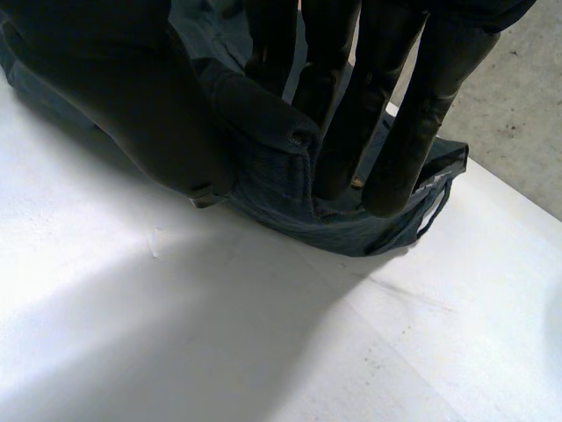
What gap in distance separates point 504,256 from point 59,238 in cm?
37.4

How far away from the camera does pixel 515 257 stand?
35.1 cm

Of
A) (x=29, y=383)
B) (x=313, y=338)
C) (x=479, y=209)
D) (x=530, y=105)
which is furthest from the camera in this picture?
(x=530, y=105)

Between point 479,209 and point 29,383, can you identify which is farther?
point 479,209

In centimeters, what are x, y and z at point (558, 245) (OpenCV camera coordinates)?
(36.5, 4.9, 44.7)

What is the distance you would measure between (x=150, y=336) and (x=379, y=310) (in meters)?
0.129

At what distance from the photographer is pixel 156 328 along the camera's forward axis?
13.5 cm

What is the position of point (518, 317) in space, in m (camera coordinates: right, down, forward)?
(0.184, 0.084, 0.262)

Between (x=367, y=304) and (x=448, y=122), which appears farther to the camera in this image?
(x=448, y=122)

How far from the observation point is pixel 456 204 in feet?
1.284

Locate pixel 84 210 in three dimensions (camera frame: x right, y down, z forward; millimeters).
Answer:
(-90, 1, 160)

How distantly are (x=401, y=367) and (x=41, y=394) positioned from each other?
6.11 inches

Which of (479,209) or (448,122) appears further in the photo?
(448,122)

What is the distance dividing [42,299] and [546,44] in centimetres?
69.6

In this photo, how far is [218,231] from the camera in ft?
0.617

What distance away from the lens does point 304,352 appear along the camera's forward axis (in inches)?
6.21

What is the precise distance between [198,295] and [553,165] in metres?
0.631

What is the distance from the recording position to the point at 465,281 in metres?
0.269

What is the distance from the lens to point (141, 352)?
4.97 inches

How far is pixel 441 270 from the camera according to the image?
0.875 feet

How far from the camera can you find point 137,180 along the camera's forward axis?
188 millimetres

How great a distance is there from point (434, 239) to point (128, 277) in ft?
0.828

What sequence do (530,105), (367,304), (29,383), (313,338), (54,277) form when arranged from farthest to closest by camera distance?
1. (530,105)
2. (367,304)
3. (313,338)
4. (54,277)
5. (29,383)
